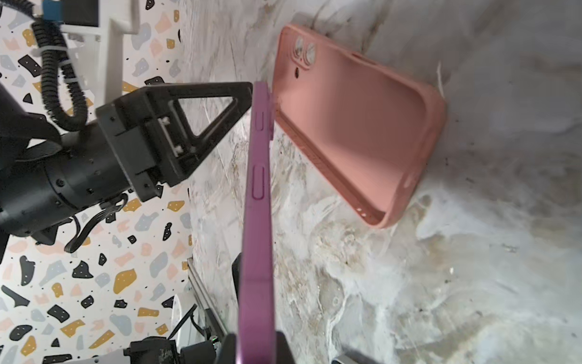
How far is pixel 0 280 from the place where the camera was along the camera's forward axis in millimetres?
608

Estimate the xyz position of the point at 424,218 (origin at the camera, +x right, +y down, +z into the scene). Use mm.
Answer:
(62, 16, 160)

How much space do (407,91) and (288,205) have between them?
14.7cm

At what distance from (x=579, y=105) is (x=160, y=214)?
29.92 inches

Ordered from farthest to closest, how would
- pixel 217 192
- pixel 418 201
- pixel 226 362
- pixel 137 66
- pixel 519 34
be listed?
pixel 137 66 → pixel 217 192 → pixel 418 201 → pixel 519 34 → pixel 226 362

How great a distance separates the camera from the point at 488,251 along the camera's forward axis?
0.14 m

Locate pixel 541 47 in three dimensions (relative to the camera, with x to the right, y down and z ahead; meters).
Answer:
(0.082, -0.042, 0.114)

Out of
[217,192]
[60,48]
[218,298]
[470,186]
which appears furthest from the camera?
[218,298]

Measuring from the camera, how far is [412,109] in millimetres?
158

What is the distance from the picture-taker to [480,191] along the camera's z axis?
0.449 feet

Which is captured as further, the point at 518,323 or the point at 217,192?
the point at 217,192

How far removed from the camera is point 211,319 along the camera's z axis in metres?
0.56

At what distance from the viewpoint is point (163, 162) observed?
20.9cm

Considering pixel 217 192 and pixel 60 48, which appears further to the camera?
pixel 217 192

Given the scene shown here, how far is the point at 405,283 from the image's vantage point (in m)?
0.17

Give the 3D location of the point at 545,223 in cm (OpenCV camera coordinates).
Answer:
(8.5, 1.3, 11.9)

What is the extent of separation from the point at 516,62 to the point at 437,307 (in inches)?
4.03

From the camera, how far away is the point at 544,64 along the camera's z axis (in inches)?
4.49

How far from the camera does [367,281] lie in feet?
0.66

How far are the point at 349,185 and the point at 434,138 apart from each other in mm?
64

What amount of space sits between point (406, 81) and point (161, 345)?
1.600 feet

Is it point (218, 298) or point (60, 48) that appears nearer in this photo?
point (60, 48)

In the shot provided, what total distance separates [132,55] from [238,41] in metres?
0.45
